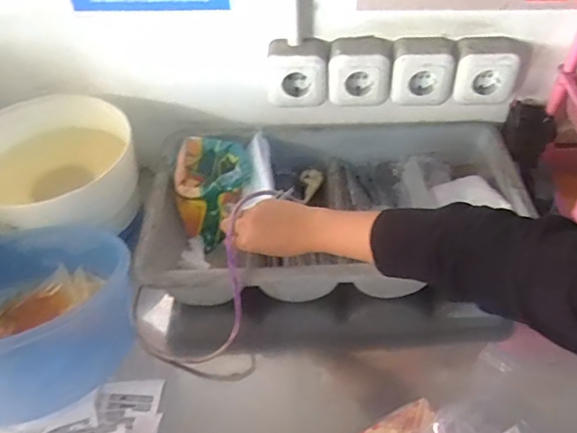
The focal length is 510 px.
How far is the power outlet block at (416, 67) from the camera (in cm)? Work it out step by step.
Endpoints: (267, 70), (527, 68)
Actual span ≈ 36.5 cm
Span in the image = √((527 − 267)² + (70 − 68)²) = 260 px
Distance from the camera = focal length × actual span ÷ span in the image = 510 × 36.5 ÷ 260 = 71.6 cm
